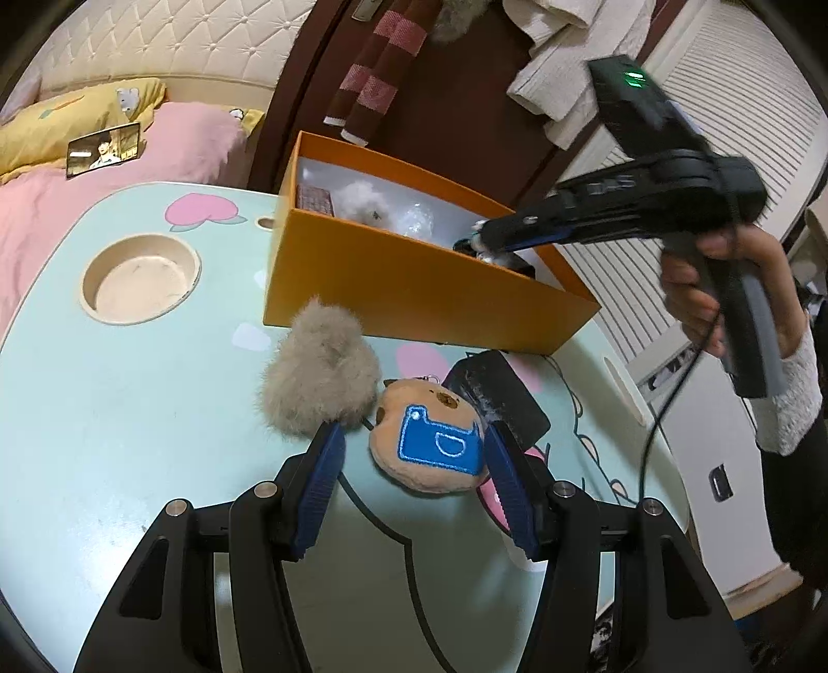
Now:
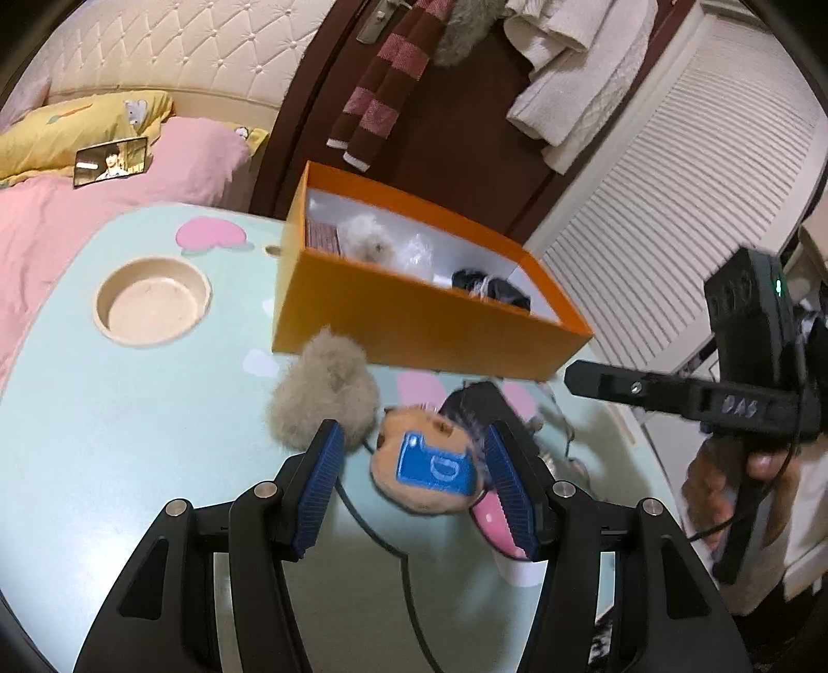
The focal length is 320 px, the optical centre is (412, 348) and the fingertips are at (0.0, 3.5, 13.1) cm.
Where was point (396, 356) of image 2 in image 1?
[395, 326]
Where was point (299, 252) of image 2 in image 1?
[288, 214]
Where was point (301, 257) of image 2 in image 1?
[290, 218]
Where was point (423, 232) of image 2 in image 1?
[422, 202]
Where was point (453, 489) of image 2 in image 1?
[459, 468]
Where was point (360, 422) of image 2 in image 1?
[360, 400]
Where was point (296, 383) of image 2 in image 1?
[290, 365]
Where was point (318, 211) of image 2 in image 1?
[312, 180]
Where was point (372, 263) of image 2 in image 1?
[368, 226]
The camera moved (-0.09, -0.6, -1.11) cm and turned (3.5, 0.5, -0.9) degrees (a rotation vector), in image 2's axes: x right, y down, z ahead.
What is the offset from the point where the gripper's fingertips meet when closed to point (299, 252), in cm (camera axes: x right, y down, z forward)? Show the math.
Same point in image 1: (288, 214)
Lens distortion: too large to triangulate
Depth by eye ≈ 12.3 cm
Right of the camera ≈ -4.7 cm
Down from the camera ≈ -4.0 cm
Offset = (right, down, depth) − fingertips = (-4.7, -4.0, 12.3) − (0.0, 3.5, 13.1) = (-4.7, -7.5, -0.8) cm
Would closing now pinch that exact spot? no
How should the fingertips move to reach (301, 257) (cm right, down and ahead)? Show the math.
Same point in image 1: (290, 218)
Lens distortion: too large to triangulate
Depth by eye ≈ 12.4 cm
Right of the camera ≈ -4.6 cm
Down from the camera ≈ -3.8 cm
Offset = (right, down, depth) − fingertips = (-4.6, -3.8, 12.4) − (0.0, 3.5, 13.1) = (-4.6, -7.3, -0.7) cm
Would closing now pinch that exact spot? no
